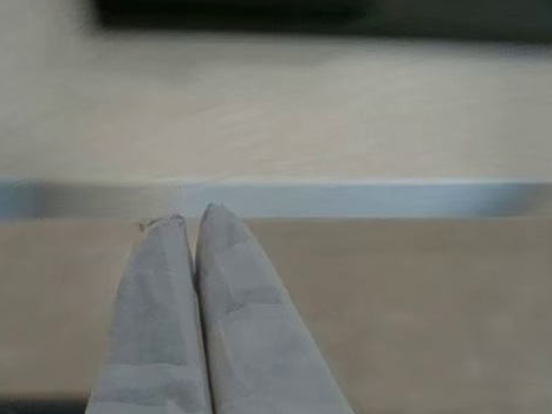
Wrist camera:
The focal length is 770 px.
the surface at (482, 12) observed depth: 564 millimetres
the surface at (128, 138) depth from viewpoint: 428 millimetres
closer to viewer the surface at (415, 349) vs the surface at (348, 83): The surface at (348, 83)
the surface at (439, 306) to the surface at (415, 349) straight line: 103 millimetres
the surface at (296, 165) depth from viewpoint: 451 millimetres
